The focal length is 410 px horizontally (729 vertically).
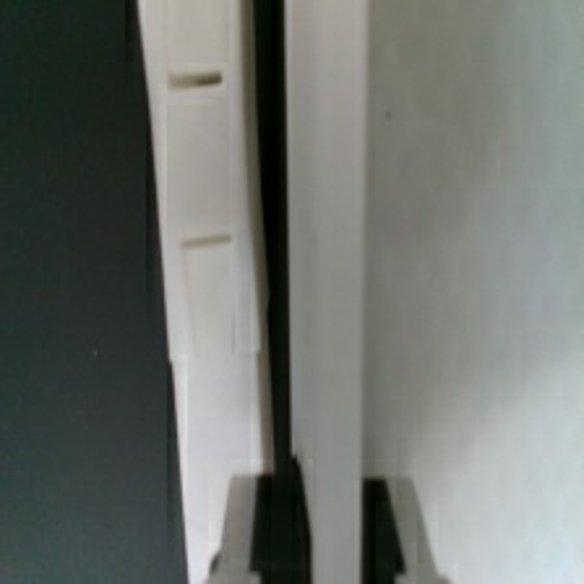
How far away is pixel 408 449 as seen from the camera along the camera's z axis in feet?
0.312

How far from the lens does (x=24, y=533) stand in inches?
5.47

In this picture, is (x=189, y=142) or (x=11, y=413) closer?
(x=189, y=142)

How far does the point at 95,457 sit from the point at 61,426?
0.040 feet

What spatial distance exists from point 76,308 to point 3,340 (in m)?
0.025

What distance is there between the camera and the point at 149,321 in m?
0.129

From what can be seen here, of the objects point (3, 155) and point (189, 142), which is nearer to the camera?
point (189, 142)

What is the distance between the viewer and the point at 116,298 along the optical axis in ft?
0.421

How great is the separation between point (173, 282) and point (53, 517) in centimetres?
7.8

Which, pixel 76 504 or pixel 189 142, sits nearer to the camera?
pixel 189 142

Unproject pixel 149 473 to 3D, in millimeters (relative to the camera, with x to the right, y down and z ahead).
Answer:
(-48, 34, 135)

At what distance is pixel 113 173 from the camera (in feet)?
0.406

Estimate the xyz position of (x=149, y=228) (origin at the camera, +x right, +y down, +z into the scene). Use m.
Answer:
(-0.044, -0.010, 0.125)

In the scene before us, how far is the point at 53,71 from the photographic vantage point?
120 millimetres

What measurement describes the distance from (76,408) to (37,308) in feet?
0.069

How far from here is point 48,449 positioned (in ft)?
0.443

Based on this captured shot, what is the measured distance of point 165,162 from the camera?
0.096m

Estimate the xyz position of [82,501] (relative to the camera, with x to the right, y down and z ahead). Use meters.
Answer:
(-0.071, 0.040, 0.137)

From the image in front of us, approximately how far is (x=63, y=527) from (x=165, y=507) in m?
0.035

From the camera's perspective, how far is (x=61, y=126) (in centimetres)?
12.2

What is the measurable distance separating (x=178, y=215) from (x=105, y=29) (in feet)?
0.153
